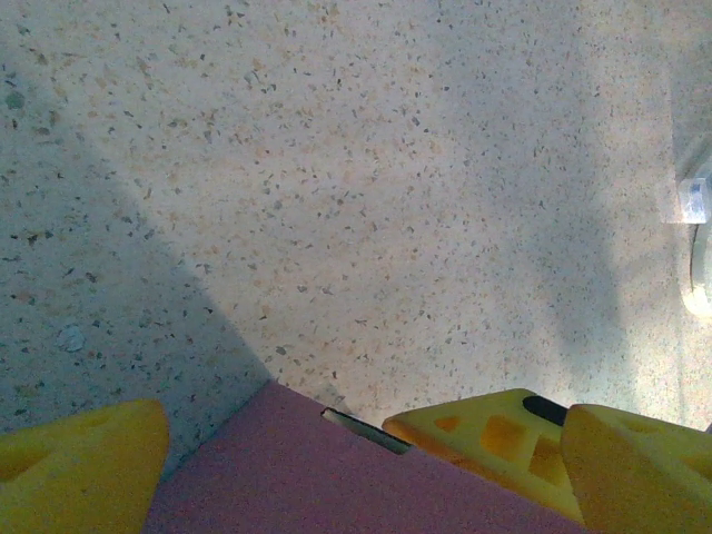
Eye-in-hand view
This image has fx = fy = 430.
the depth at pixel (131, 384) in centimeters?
14.5 centimetres.
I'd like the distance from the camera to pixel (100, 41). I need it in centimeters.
13.3 centimetres.
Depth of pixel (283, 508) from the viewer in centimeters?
11.3 centimetres.
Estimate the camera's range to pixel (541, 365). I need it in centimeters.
28.3 centimetres.
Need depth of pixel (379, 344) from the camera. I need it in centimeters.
20.4 centimetres.
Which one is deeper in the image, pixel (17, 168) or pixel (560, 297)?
Pixel (560, 297).
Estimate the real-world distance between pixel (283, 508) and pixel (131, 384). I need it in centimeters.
6.9 centimetres.
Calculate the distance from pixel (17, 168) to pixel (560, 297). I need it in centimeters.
29.3 centimetres.
